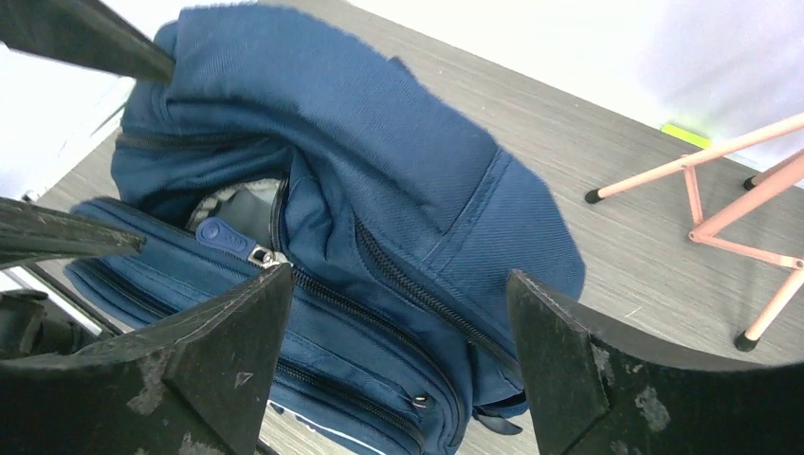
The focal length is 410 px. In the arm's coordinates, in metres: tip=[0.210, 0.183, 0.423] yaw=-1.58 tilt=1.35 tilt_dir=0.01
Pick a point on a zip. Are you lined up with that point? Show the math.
Zip: at (428, 302)
Going straight down, the gripper lands at: (395, 275)
Gap right in the image: about 0.011 m
Gap up in the image: about -0.008 m
Image right, in the arm's axes = (cos(yaw), sin(yaw)) = (cos(-1.58), sin(-1.58)) = (-0.009, -1.000)
Image up, in the arm's axes = (-sin(yaw), cos(yaw)) = (1.000, -0.009)
Move = gap right * image right + gap up * image up = 0.011 * (-0.009, -1.000) + (-0.008) * (1.000, -0.009) = (-0.008, -0.011) m
Target = tip + move = (0.210, 0.183) + (-0.008, -0.011) = (0.202, 0.172) m
Distance to move = sqrt((-0.008)^2 + (-0.011)^2) = 0.014 m
Lined up (within 0.02 m)? 0.014 < 0.02, so yes
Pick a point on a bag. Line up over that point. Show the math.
Bag: at (232, 154)
Going straight down, the gripper lands at: (395, 275)
Gap right in the image: about -0.079 m
Gap up in the image: about 0.064 m
Image right, in the arm's axes = (cos(yaw), sin(yaw)) = (cos(-1.58), sin(-1.58)) = (-0.009, -1.000)
Image up, in the arm's axes = (-sin(yaw), cos(yaw)) = (1.000, -0.009)
Move = gap right * image right + gap up * image up = -0.079 * (-0.009, -1.000) + 0.064 * (1.000, -0.009) = (0.065, 0.078) m
Target = tip + move = (0.210, 0.183) + (0.065, 0.078) = (0.275, 0.261) m
Distance to move = sqrt(0.065^2 + 0.078^2) = 0.102 m
Lined up before moving (within 0.02 m)? 0.102 >= 0.02, so no
